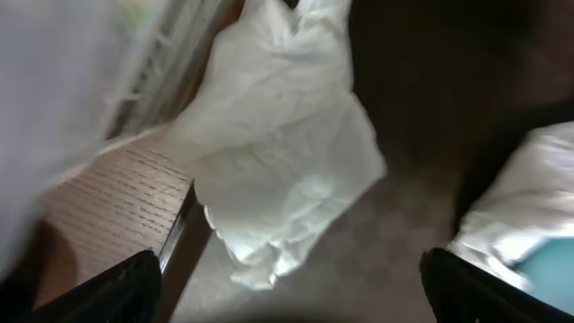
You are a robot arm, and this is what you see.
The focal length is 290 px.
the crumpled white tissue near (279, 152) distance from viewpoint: 0.098 m.
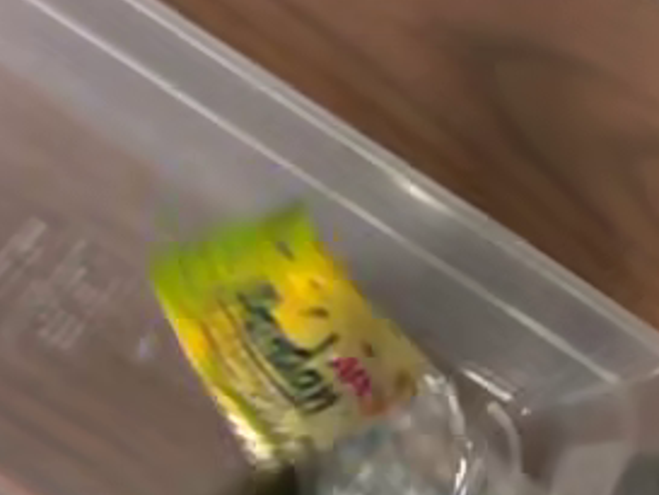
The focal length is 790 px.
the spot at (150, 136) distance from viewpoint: 0.288 m.
